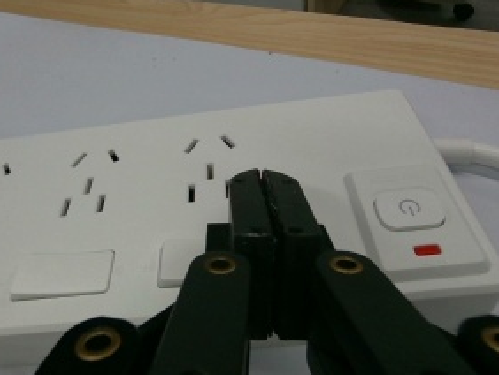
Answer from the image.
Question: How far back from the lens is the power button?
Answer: ~10.9 centimeters

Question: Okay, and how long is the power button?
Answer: ~1.8 centimeters

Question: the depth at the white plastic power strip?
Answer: ~12.6 centimeters

